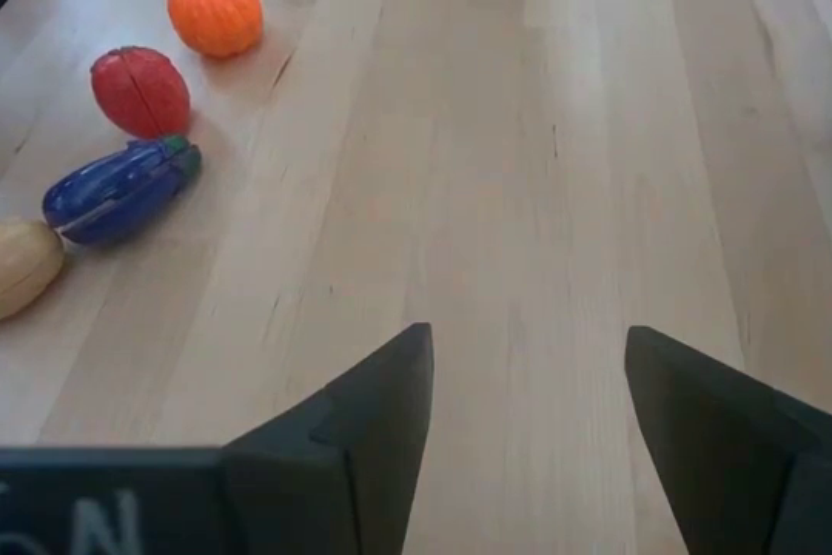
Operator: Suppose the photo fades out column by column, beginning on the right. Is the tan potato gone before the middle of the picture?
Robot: no
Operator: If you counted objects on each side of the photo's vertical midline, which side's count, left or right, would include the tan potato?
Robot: left
